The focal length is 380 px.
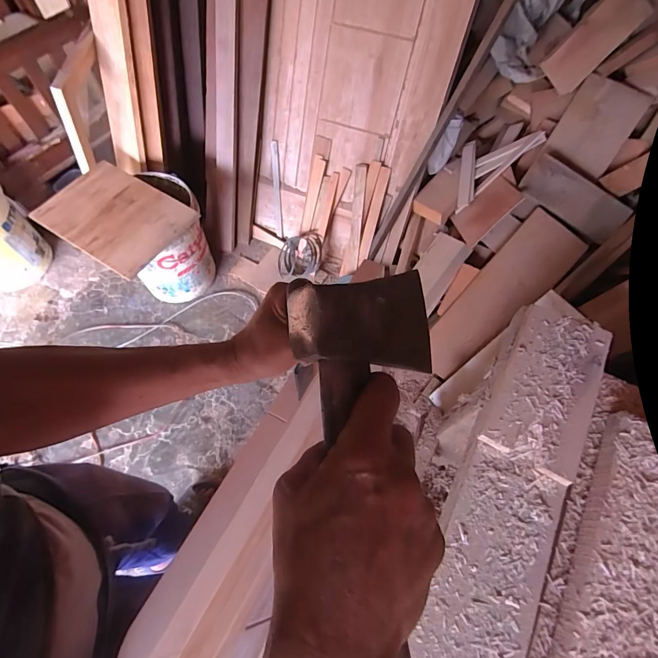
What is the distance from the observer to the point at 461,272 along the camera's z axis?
48.86 inches

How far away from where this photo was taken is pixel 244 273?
1.50 metres

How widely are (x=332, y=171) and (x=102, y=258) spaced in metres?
0.80

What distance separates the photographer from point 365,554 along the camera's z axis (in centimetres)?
18.0

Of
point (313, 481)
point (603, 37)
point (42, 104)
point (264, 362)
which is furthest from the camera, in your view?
point (42, 104)

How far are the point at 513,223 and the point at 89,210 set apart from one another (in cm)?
132.9

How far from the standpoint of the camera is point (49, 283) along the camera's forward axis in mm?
1478

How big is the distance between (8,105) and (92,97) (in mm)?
300

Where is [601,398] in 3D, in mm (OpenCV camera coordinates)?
(492, 125, 688)

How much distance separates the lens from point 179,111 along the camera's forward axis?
1373mm

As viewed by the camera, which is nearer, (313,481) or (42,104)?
(313,481)

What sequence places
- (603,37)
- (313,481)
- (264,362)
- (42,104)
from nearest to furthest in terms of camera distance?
(313,481), (264,362), (603,37), (42,104)

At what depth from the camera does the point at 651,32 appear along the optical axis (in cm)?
111.2

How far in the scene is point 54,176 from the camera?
147.7 cm

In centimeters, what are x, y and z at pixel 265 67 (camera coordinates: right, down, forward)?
(-20.6, -84.6, 123.5)

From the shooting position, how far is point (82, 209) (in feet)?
3.87

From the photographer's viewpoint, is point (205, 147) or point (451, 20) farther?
point (205, 147)

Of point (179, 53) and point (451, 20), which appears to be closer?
point (451, 20)

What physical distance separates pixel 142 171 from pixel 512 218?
48.24 inches

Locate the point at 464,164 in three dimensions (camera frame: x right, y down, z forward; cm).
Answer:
(47.2, -57.2, 132.9)

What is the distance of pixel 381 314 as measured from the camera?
10.18 inches

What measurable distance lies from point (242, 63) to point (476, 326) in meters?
1.14

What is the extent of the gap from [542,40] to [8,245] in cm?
189.0
